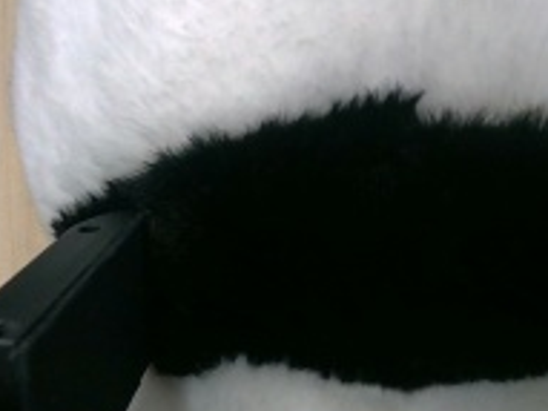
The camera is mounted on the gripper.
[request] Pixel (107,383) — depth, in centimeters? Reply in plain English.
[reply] The depth of pixel (107,383) is 8.0 centimetres.
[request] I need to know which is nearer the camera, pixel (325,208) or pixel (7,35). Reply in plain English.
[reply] Looking at pixel (325,208) and pixel (7,35), the camera sits closer to pixel (325,208).
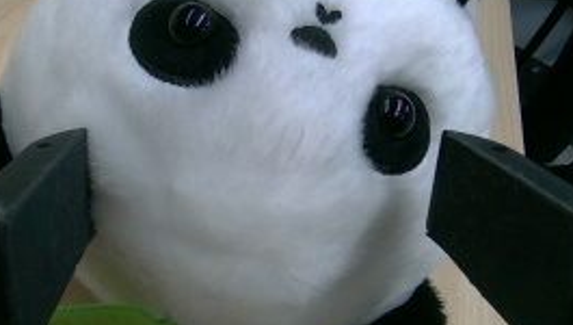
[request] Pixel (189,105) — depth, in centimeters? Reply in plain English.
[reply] The depth of pixel (189,105) is 9.3 centimetres.
